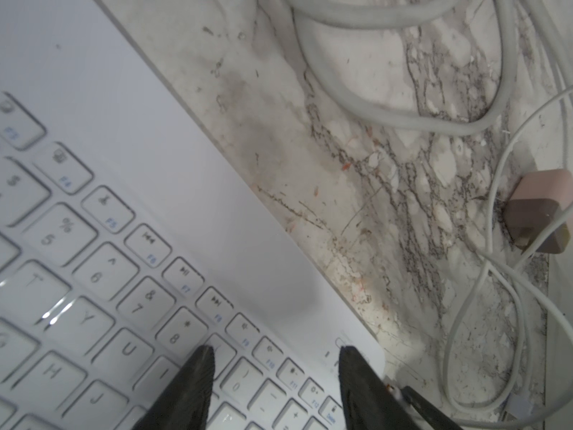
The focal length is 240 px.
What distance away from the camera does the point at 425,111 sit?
139 millimetres

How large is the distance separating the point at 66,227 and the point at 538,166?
291 mm

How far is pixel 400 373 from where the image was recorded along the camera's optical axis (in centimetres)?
14.4

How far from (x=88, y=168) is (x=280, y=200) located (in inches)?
2.72

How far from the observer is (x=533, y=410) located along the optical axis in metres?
0.218

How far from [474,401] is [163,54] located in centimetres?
27.0

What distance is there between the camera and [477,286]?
6.78 inches

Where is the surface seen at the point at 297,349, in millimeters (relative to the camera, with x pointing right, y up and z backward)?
(5, -59, -113)

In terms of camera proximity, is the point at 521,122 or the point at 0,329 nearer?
the point at 0,329

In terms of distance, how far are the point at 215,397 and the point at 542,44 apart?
29.4cm

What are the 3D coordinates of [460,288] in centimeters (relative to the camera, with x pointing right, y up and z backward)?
(11.2, -4.5, -16.3)

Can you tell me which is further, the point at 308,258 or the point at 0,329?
the point at 308,258

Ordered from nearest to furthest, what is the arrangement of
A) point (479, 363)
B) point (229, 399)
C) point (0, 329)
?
point (0, 329) → point (229, 399) → point (479, 363)

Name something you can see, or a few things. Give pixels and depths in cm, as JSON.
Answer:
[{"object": "slim white rectangular wireless keyboard", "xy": [157, 156], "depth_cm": 8.3}, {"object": "pink square charger", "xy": [540, 209], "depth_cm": 17.9}]

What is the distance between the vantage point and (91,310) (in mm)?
75

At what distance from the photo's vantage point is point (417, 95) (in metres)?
0.135

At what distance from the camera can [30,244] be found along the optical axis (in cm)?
6.8

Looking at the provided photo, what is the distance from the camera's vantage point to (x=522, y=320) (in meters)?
0.201
